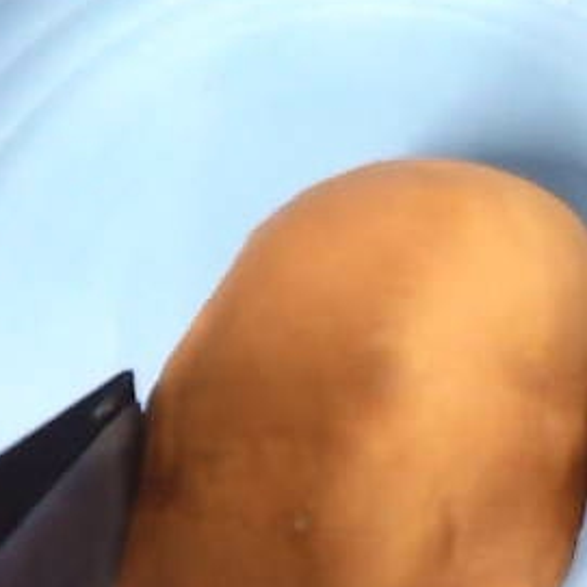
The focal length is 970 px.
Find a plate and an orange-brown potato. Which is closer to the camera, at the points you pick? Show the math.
Plate: at (256, 5), depth ≈ 17.9 cm
Orange-brown potato: at (369, 455), depth ≈ 10.2 cm
Comparison: 10.2 < 17.9
Closer to the camera: orange-brown potato
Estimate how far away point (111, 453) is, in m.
0.11
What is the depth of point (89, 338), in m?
0.18
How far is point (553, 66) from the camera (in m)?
0.17
